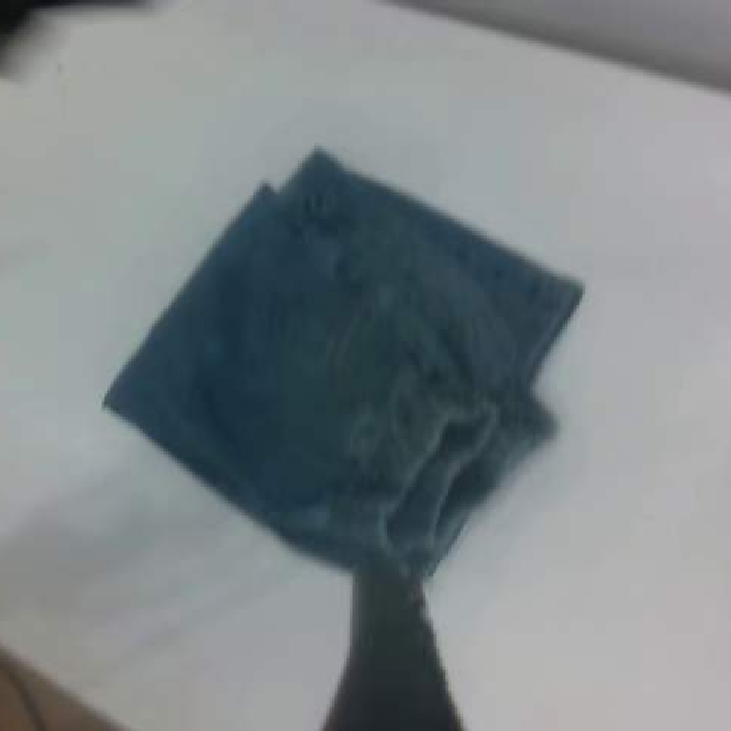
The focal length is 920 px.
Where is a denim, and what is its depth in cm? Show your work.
Position in the image: (338, 372)
Endpoints: (254, 516), (462, 227)
Size in the image = sqrt((462 - 254)^2 + (516 - 227)^2) = 356 px
Real size ≈ 25.0 cm
Depth = focal length * real size / size in the image = 920 * 25.0 / 356 = 64.6 cm
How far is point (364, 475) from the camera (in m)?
0.560
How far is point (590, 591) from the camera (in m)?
0.547
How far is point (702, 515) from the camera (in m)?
0.546
